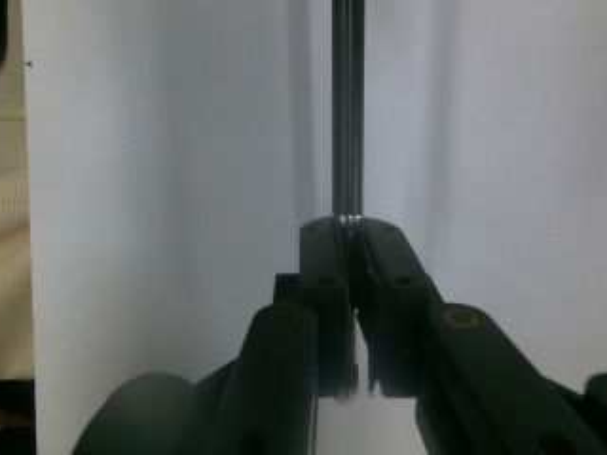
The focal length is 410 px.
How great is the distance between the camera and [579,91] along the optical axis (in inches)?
5.64

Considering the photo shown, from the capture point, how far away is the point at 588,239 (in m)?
0.148

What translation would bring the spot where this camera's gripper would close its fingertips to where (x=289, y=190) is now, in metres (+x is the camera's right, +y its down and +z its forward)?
(-0.016, -0.020, 0.042)

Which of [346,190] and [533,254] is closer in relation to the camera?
[346,190]

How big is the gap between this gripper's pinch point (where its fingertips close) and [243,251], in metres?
0.057

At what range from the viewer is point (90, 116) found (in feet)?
0.513

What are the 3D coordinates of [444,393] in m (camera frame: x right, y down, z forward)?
(0.021, 0.025, 0.061)

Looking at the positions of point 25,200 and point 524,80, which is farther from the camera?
point 25,200

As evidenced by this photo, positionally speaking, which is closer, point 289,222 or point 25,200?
point 289,222

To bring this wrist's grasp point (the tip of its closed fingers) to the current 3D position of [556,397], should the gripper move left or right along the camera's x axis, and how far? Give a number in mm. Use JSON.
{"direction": "right", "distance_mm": 20}

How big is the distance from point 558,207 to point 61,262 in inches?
7.49

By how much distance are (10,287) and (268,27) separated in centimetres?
19.1

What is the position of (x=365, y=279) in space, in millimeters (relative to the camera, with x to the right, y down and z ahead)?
(12, 10, 80)

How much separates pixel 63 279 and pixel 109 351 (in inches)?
1.33

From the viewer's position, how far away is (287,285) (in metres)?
0.081

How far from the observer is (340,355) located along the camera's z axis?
0.227 ft

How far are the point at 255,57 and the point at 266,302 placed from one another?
9.1 cm

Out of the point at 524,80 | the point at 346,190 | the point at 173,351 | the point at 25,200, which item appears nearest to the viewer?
the point at 346,190

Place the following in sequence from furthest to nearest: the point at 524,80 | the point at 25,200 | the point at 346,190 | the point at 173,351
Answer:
the point at 25,200, the point at 173,351, the point at 524,80, the point at 346,190

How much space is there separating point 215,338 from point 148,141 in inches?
3.15

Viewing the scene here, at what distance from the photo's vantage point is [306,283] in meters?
0.069

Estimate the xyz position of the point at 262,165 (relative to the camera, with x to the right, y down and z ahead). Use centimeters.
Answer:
(-1.5, -2.3, 15.4)

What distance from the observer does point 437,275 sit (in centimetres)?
15.4

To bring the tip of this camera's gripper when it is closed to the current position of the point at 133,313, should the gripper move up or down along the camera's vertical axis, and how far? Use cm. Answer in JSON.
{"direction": "down", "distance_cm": 2.8}

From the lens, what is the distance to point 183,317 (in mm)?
163

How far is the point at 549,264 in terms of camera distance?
15.0 cm

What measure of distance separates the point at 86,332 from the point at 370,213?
122mm
